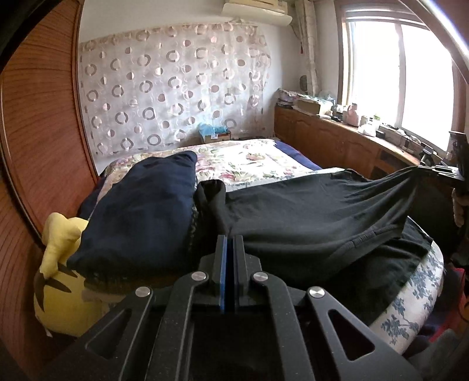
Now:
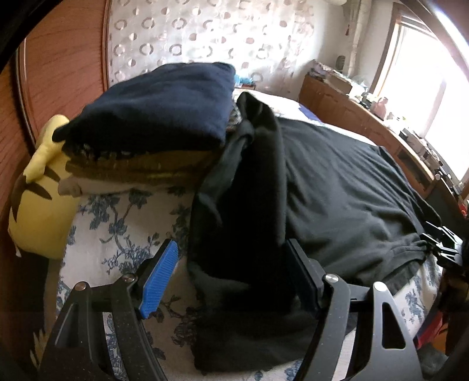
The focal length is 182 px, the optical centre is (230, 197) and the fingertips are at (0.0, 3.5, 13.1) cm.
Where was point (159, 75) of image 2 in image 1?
[131, 188]
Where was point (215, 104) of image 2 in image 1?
[176, 233]
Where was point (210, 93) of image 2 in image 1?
[171, 218]
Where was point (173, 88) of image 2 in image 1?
[143, 218]
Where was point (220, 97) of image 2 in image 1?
[180, 219]
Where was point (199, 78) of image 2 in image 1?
[162, 197]
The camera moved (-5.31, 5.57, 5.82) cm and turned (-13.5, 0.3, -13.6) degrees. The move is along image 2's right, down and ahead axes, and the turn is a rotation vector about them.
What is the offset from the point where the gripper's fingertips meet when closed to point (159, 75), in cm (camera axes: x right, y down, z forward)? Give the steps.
In image 1: (131, 188)
Lens distortion: too large to triangulate
Depth ≈ 18.5 cm
Right of the camera ≈ -9.3 cm
Down from the camera ≈ -16.0 cm
Offset = (right, down, depth) - fingertips = (-9.3, -16.0, 18.5) - (0.0, 3.5, 13.1) = (-9.3, -19.5, 5.4) cm
Between the fingers? no
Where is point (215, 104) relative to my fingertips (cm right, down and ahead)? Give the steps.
In image 1: (176, 233)
Lens distortion: too large to triangulate
Depth ≈ 14.3 cm
Right of the camera ≈ -1.3 cm
Down from the camera ≈ -8.1 cm
Offset = (right, down, depth) - fingertips = (-1.3, -8.1, 14.3) - (0.0, 3.5, 13.1) = (-1.3, -11.6, 1.2) cm
Between the fingers? no
